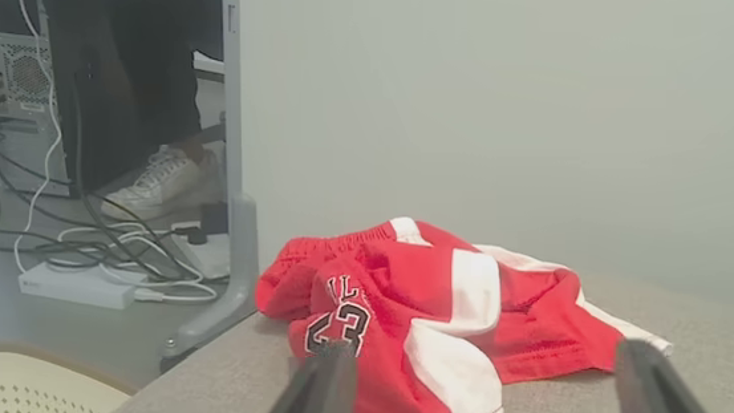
The estimated depth of the spot at pixel [587, 331] from the camera is 39cm.
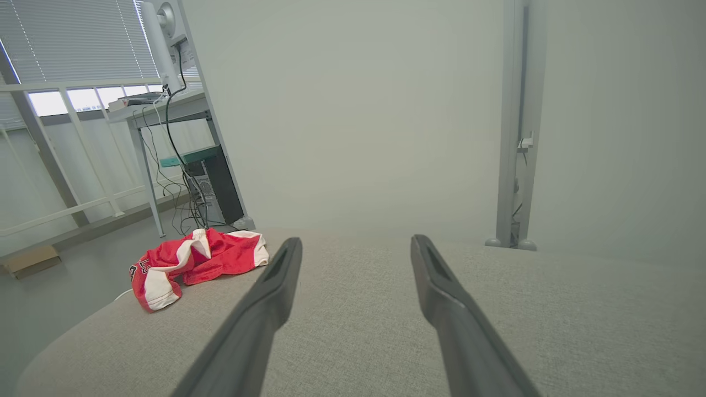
The estimated depth of the spot at pixel [388, 39] from the camera is 64cm.
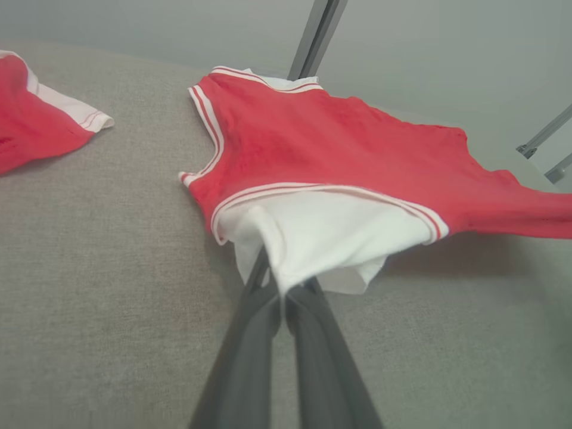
The estimated depth of the spot at pixel [532, 145] from the camera is 111cm.
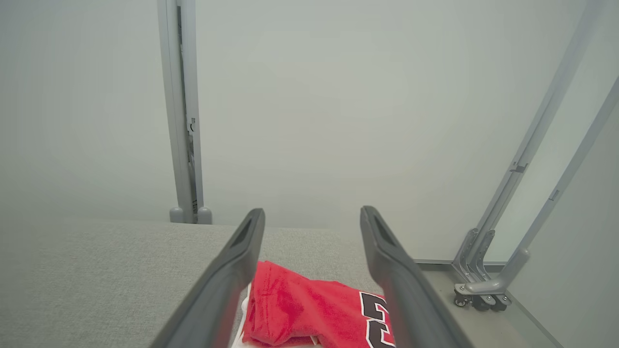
The estimated depth of the spot at pixel [293, 122] from the camera is 64cm.
